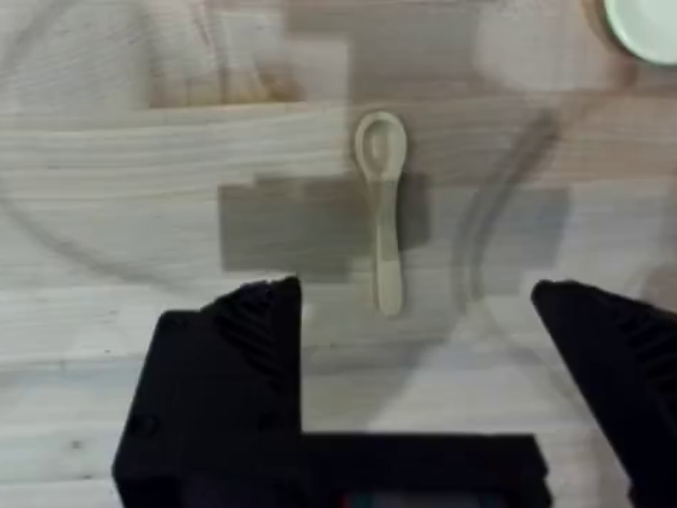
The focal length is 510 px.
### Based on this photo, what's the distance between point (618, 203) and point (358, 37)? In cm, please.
16.5 centimetres

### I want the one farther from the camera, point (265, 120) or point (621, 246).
point (621, 246)

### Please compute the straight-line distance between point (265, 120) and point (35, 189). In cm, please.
12.1 centimetres

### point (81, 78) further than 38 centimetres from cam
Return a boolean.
false

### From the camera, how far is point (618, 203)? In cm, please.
28.7 centimetres

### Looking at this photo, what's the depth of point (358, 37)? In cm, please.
24.1 centimetres

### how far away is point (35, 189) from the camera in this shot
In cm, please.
24.9 centimetres

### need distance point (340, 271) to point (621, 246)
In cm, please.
15.6 centimetres

